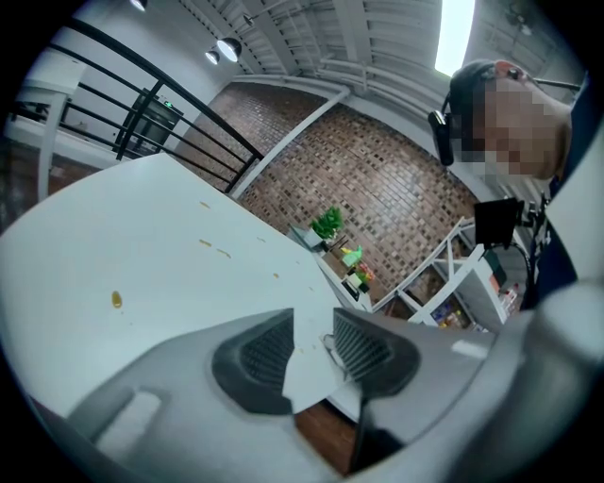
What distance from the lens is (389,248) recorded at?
47.47 inches

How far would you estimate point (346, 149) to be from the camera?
143.8cm

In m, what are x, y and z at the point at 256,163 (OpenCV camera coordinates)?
(-0.748, -1.048, 1.820)

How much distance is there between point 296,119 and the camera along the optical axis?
173.0cm

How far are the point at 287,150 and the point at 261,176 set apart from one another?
492 mm

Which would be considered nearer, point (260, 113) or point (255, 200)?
point (255, 200)

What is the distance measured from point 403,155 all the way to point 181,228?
182.3 centimetres

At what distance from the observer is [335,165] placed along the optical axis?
4.808 ft

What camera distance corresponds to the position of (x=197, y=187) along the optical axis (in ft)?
1.133

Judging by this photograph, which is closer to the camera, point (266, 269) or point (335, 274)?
point (266, 269)

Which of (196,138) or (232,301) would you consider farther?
(196,138)

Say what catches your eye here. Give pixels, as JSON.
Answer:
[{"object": "brown floor", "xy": [321, 440]}]

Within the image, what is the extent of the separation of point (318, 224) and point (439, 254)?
118.5 centimetres

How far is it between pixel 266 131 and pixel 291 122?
42.7 centimetres

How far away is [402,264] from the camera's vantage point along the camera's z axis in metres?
1.148

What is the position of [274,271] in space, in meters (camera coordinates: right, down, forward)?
(-0.093, 0.092, 0.368)

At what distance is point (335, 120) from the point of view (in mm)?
1524

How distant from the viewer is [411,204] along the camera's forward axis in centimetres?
117.0
